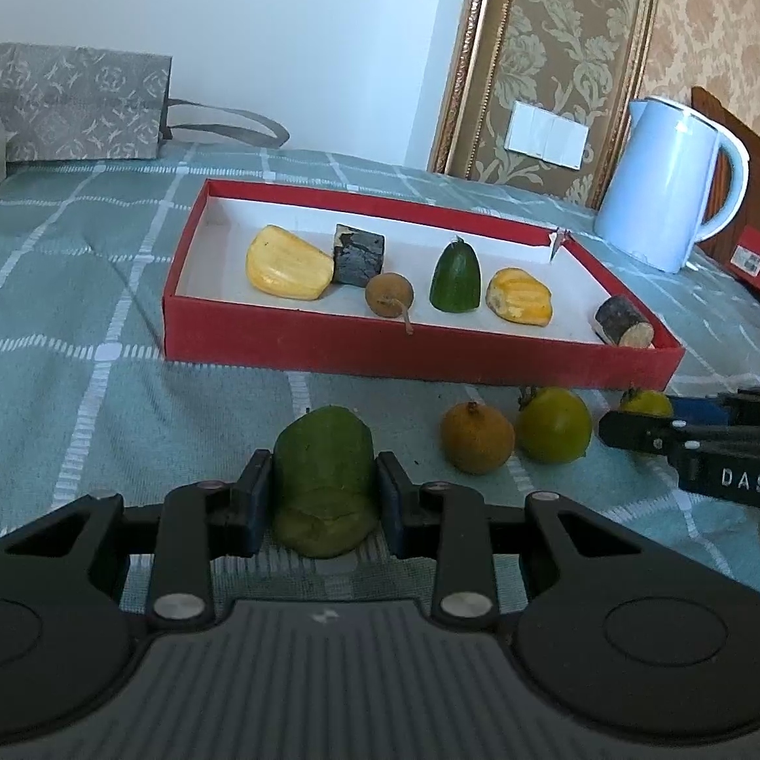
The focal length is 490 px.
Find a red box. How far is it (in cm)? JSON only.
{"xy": [334, 336], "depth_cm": 21.8}
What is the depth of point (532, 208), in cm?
63.5
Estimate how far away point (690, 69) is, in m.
0.75
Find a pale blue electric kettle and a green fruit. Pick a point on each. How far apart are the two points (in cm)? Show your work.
Pale blue electric kettle: pixel (654, 205), depth ≈ 53.6 cm
Green fruit: pixel (457, 273), depth ≈ 29.7 cm
Difference across the image ≈ 39.1 cm
Depth difference = 53.6 - 29.7 = 23.9 cm
Distance = √(difference across the image² + depth difference²) = √(39.1² + 23.9²) = 45.8 cm
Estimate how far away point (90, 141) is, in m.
0.44
